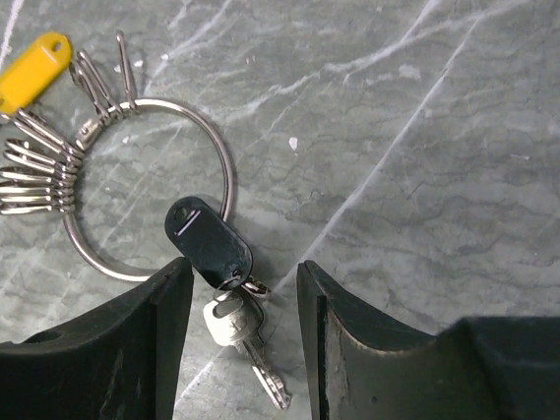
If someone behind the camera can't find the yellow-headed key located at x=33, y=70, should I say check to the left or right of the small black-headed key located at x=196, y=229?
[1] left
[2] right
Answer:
[1] left
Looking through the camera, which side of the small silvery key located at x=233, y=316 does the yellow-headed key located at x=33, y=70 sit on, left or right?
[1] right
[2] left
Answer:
[2] left
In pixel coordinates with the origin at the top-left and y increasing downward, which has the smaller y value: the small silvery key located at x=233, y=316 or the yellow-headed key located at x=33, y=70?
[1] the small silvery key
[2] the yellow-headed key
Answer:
[2] the yellow-headed key
